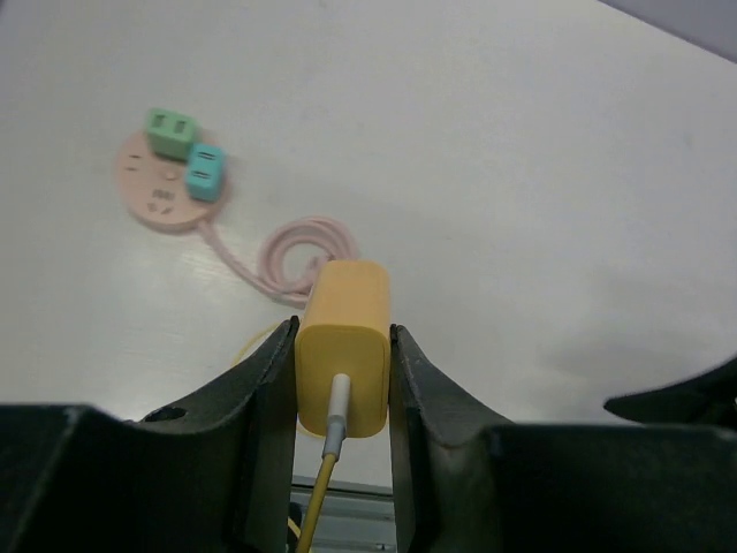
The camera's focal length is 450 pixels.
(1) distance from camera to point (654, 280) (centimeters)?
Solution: 60 cm
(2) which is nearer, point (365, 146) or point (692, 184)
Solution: point (365, 146)
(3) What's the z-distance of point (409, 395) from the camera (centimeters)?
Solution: 9 cm
